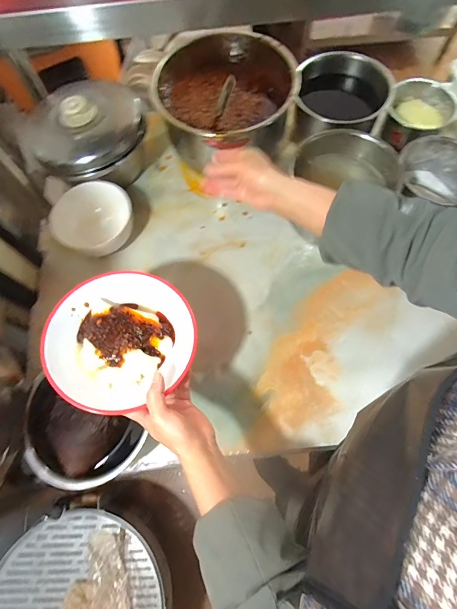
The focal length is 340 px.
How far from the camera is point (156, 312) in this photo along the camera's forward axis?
0.520m

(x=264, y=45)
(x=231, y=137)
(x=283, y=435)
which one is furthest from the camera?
(x=264, y=45)

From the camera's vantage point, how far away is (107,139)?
27.22 inches

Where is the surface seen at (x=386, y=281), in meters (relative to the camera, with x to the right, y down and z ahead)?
(0.204, -0.029, 0.440)

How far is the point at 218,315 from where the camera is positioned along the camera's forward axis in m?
0.654

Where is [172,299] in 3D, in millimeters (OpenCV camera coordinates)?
(-84, -8, 507)

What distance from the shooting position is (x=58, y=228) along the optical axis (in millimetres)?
657

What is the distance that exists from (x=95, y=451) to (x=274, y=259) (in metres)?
0.478

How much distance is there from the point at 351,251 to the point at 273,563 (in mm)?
358

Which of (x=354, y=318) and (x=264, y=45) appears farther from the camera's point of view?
(x=264, y=45)

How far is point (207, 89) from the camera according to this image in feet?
2.421

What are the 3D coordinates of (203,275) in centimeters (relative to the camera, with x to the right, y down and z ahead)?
(-5.1, -5.8, 67.8)

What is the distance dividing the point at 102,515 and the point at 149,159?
0.921 m

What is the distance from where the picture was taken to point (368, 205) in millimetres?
415

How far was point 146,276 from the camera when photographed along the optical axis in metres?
0.507

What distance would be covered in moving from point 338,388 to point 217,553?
0.344 meters

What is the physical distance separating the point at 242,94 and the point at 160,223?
0.321m

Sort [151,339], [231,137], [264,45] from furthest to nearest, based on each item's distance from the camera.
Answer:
[264,45] > [231,137] > [151,339]

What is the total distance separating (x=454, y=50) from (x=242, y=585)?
8.996 ft

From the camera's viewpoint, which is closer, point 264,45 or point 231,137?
point 231,137

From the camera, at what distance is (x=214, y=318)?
2.135ft

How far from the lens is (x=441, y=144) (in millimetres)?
671

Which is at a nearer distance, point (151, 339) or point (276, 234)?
point (151, 339)
